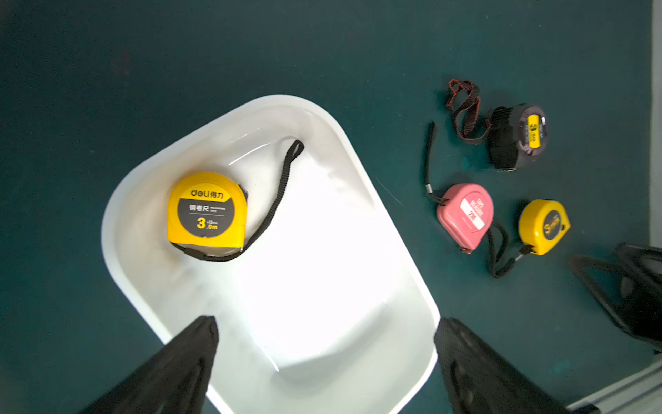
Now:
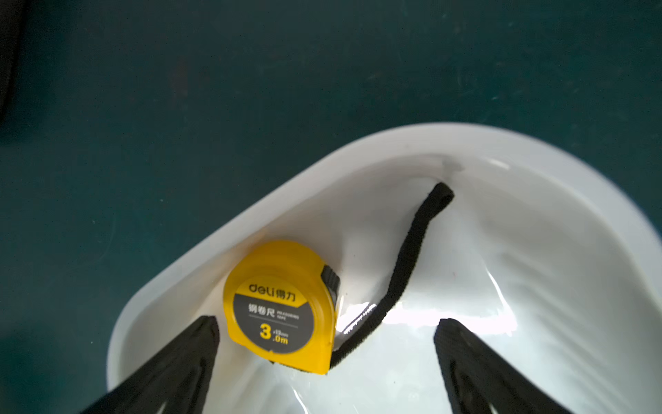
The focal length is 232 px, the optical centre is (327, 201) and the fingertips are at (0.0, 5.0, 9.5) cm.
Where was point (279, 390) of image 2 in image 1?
[203, 286]
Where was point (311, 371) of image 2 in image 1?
[231, 248]
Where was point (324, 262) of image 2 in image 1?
[237, 183]
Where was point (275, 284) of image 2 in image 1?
[210, 188]
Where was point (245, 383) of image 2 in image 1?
[178, 276]
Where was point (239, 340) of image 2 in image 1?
[179, 237]
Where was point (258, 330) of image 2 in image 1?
[196, 223]
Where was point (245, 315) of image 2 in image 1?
[186, 214]
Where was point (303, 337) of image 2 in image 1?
[227, 222]
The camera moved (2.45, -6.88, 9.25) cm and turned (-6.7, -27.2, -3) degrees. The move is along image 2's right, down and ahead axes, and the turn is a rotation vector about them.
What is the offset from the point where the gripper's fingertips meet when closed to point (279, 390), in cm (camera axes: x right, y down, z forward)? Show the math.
Match in image 1: (203, 286)
Lens distortion: small
Without the rotation = (203, 286) rotated by (6.7, 27.2, 3) degrees = (322, 245)
Disparity in y = 245 - 390 = -145 px
Pixels from centre = 245 - 201 = 44 px
Depth = (focal length · move down - pixels from centre · move ahead) / disparity = (232 · (-6.88) - 44 · 9.25) / (-145) = (-1596.16 - 407) / (-145) = -2003.16 / (-145) = 13.8 cm
Right of the camera ≈ -2.9 cm
Down from the camera ≈ 10.5 cm
From the fingertips = (right, down, depth) - fingertips = (-2.9, 10.5, 13.8) - (0.0, 5.0, 9.5) = (-2.9, 5.5, 4.3) cm
Between the fingers? no
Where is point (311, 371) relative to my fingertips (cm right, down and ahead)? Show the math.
Match in image 1: (231, 248)
Lens distortion: small
Without the rotation = (231, 248) rotated by (6.7, 27.2, 3) degrees = (345, 216)
Disparity in y = 216 - 371 = -155 px
Pixels from centre = 216 - 201 = 15 px
Depth = (focal length · move down - pixels from centre · move ahead) / disparity = (232 · (-6.88) - 15 · 9.25) / (-155) = (-1596.16 - 138.75) / (-155) = -1734.91 / (-155) = 11.2 cm
Right of the camera ≈ -0.8 cm
Down from the camera ≈ 7.7 cm
From the fingertips = (right, down, depth) - fingertips = (-0.8, 7.7, 11.2) - (0.0, 5.0, 9.5) = (-0.8, 2.7, 1.7) cm
Between the fingers? no
